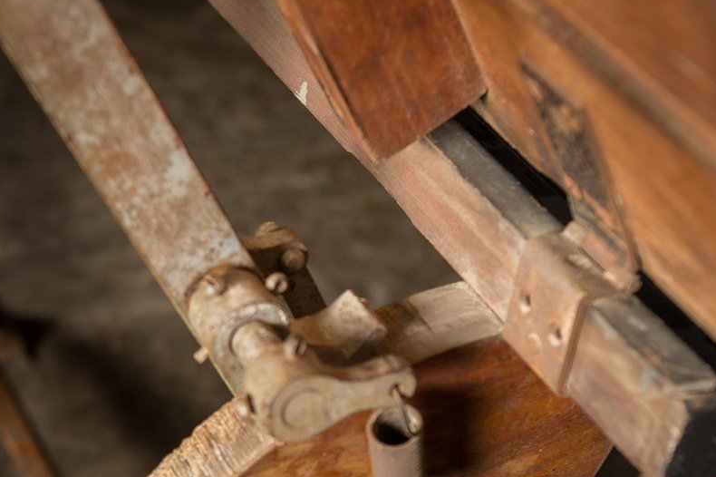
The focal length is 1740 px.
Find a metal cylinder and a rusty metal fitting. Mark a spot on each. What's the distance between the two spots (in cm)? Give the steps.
Metal cylinder: at (398, 459), depth ≈ 73.6 cm
Rusty metal fitting: at (556, 303), depth ≈ 72.1 cm
Offset across the image ≈ 9.2 cm
Depth offset = 73.6 - 72.1 = 1.5 cm
Straight-line distance = sqrt(offset across the image^2 + depth offset^2) = sqrt(9.2^2 + 1.5^2) = 9.3 cm
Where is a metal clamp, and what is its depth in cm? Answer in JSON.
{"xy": [295, 353], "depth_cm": 70.5}
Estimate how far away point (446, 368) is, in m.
0.766
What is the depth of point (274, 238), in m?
0.807
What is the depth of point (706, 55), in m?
0.549
